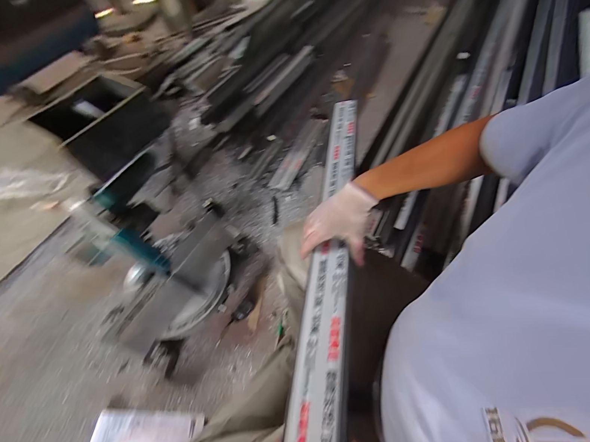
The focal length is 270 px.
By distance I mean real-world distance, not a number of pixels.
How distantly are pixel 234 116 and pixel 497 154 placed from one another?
114.0cm

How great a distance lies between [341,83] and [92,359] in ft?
5.146

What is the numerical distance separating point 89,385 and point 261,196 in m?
0.798

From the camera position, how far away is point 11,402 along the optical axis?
2.495ft

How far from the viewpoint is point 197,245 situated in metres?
0.897

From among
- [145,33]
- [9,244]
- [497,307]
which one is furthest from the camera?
[145,33]

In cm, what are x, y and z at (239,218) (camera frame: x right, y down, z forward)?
(-21.4, -1.1, 102.9)

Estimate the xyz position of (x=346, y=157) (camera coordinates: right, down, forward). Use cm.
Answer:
(13.1, -16.2, 67.6)

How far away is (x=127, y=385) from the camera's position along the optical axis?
76.3 cm

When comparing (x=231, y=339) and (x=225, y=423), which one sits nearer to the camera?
(x=225, y=423)

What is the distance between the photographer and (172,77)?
1437mm

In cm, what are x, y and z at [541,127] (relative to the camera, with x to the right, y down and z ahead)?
(36.5, -14.0, 39.5)

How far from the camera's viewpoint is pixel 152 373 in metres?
0.768

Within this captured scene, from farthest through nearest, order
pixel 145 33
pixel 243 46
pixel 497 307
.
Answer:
pixel 145 33
pixel 243 46
pixel 497 307

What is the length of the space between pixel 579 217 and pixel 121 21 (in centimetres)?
288.3

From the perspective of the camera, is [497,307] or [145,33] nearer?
[497,307]

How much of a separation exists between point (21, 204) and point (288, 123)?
1276mm

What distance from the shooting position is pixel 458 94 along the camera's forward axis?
3.941 feet

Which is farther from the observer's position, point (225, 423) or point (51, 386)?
point (51, 386)

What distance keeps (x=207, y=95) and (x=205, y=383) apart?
1234 mm

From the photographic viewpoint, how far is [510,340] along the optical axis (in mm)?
201

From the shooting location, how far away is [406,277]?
538 millimetres

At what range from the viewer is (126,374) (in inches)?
30.60
